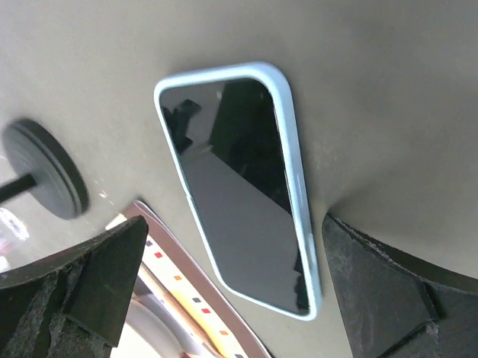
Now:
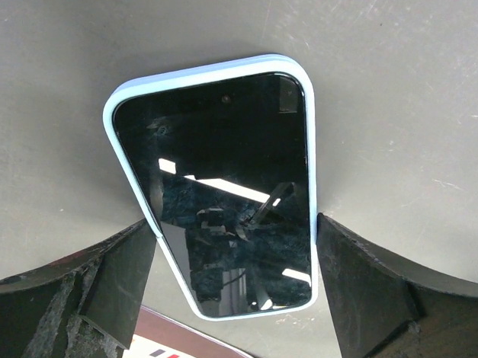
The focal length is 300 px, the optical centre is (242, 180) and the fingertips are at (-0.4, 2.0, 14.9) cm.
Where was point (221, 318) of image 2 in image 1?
[239, 294]
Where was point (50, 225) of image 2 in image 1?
[137, 168]
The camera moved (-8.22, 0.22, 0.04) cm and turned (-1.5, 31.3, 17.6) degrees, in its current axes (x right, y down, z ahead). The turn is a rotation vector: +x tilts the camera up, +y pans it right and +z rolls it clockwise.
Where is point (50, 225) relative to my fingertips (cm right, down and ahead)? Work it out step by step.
In image 1: (137, 168)
Lens distortion: small
Without the rotation = (137, 168) rotated by (1.5, -31.3, -17.6) degrees = (-119, 234)
Disparity in x = -119 − 50 = -169 px
Pixels from centre = -119 − 242 = -361 px
Depth = (focal length × move right − pixels from centre × move ahead) / disparity = (300 × (-8.22) − (-361) × 0.04) / (-169) = (-2466 − (-14.44)) / (-169) = -2451.56 / (-169) = 14.5 cm
Right of the camera ≈ -9.4 cm
Down from the camera ≈ 2.2 cm
Offset = (right, down, depth) − fingertips = (-9.4, 2.2, 14.5) − (-0.4, 2.0, 14.9) = (-9.0, 0.2, -0.4) cm
Would the fingertips close on that exact spot? no
